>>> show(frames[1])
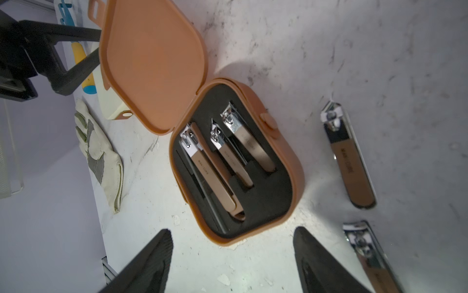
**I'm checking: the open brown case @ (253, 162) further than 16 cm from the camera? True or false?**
false

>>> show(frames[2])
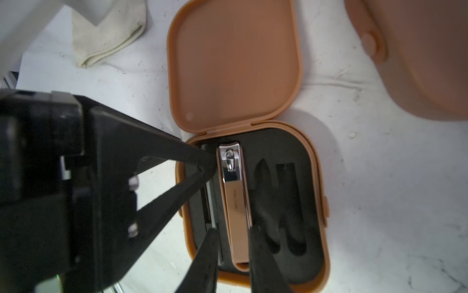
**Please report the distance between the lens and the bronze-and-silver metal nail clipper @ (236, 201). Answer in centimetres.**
Somewhere near 11.6 cm.

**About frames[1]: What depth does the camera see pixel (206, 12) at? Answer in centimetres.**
Estimated at 14.1 cm.

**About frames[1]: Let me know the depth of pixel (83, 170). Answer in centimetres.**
Around 48.2 cm.

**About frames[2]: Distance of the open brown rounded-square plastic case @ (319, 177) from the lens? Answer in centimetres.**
It's roughly 10.1 cm from the lens.

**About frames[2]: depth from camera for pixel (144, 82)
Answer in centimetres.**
Looks like 17.5 cm.

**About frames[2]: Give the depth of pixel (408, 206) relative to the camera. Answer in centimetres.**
About 9.4 cm from the camera.

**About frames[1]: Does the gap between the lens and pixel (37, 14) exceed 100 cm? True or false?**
false

